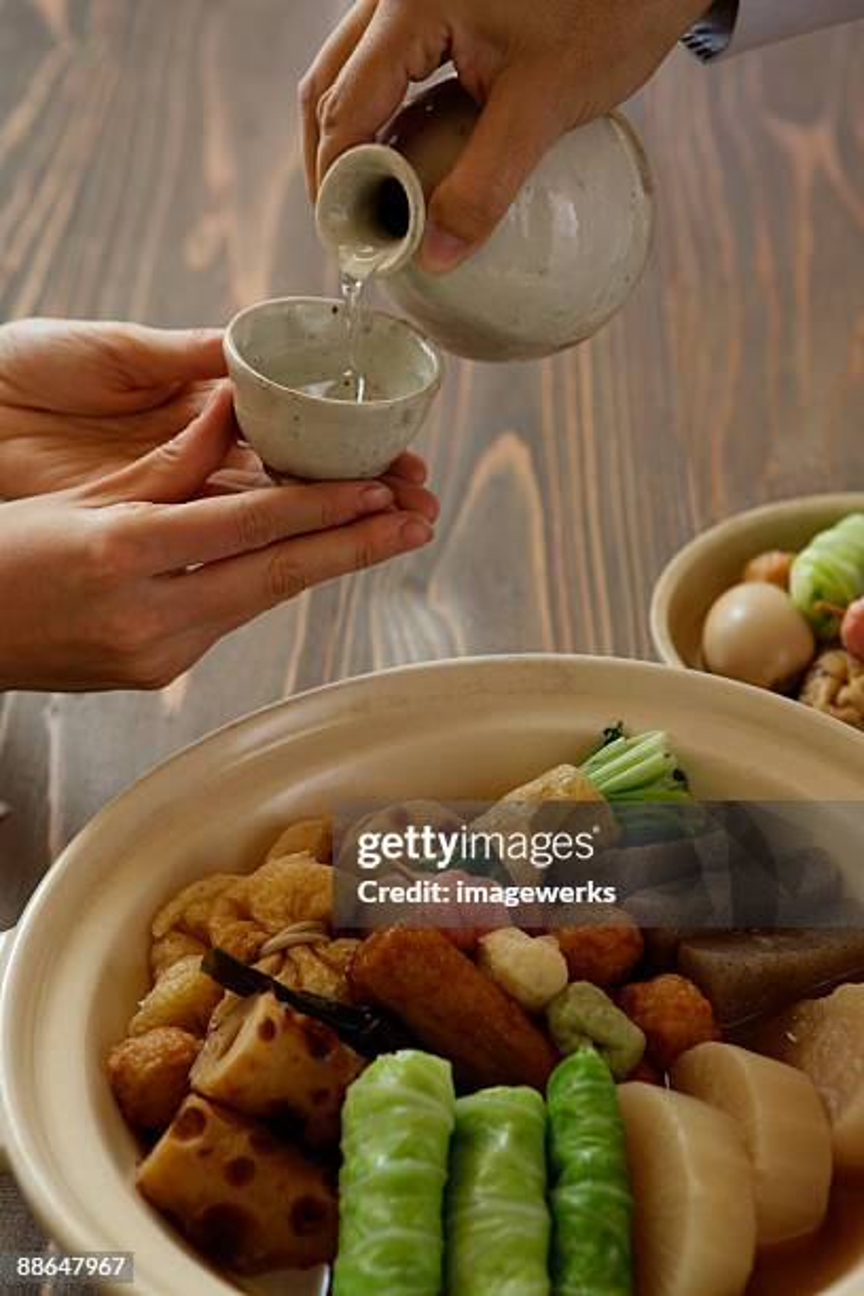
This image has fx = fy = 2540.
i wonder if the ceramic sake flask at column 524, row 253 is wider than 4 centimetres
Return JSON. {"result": true}
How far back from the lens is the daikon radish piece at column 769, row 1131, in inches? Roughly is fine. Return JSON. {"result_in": 31}
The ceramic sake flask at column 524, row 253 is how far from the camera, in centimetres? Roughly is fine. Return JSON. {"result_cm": 85}
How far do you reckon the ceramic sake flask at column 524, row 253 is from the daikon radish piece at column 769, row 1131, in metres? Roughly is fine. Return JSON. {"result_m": 0.30}
